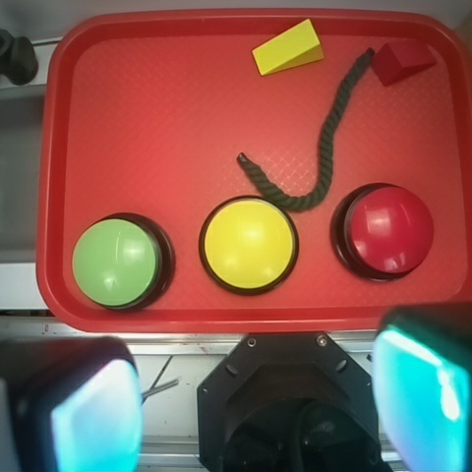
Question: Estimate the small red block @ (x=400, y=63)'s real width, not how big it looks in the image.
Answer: Approximately 34 mm.

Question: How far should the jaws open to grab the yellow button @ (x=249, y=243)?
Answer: Approximately 78 mm.

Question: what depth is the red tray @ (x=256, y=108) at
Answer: Approximately 308 mm.

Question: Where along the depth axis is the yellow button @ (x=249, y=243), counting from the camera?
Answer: Approximately 259 mm.

